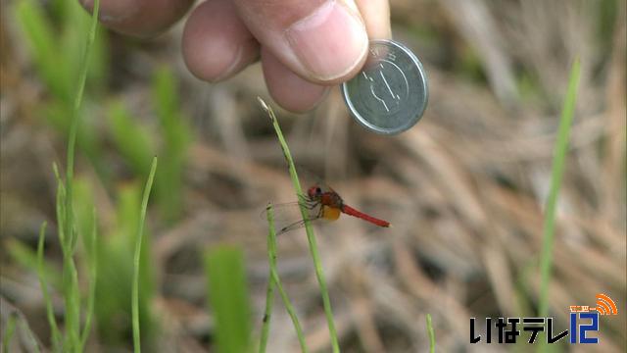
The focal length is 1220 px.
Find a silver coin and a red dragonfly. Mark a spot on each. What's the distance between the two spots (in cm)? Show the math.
Silver coin: at (388, 89), depth ≈ 26.2 cm
Red dragonfly: at (326, 208), depth ≈ 27.6 cm
Difference in the image plane ≈ 2.9 cm
Depth difference = 27.6 − 26.2 = 1.4 cm
Straight-line distance = √(difference in the image plane² + depth difference²) = √(2.9² + 1.4²) = 3.2 cm
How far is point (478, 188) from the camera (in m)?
0.389
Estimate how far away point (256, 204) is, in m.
0.397
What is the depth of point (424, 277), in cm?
37.2
